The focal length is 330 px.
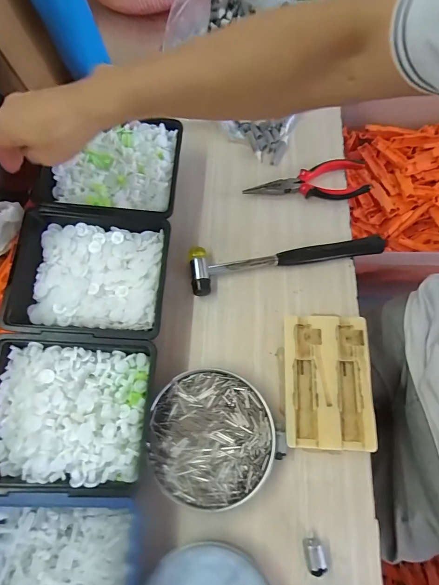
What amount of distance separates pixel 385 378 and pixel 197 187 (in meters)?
0.386

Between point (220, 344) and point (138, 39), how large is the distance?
537 mm

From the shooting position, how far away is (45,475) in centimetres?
30.4

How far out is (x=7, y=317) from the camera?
13.49 inches

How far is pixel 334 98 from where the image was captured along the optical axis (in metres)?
0.276

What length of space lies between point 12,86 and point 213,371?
468 millimetres

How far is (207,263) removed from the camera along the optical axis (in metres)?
0.408

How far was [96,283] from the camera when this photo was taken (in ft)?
1.244

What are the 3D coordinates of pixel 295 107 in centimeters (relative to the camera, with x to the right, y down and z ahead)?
(6.6, -16.1, 28.7)

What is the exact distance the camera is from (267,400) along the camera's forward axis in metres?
0.369

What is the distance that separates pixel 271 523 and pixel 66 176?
45.2cm

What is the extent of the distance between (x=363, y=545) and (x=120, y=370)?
295 millimetres

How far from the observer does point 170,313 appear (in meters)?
0.417

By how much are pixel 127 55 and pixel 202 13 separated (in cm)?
14.9

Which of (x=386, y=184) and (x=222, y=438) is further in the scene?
(x=386, y=184)

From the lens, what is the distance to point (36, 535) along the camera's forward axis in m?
0.311

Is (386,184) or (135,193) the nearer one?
(135,193)

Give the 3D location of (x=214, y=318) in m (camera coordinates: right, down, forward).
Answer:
(-0.007, 0.032, 0.407)

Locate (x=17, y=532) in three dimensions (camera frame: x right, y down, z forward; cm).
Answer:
(-18.9, 22.5, 30.8)

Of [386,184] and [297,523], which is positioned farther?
[386,184]

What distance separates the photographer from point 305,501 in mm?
336

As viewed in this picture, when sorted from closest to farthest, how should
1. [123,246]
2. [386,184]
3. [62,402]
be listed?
[62,402] < [123,246] < [386,184]

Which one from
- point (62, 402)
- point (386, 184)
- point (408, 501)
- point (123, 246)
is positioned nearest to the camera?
point (62, 402)
